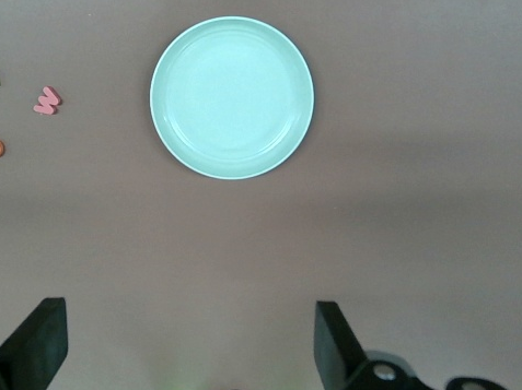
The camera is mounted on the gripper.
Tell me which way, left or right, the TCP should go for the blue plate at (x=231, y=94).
right
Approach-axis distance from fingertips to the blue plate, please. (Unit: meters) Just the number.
0.382
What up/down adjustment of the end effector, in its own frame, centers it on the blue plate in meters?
up 0.095
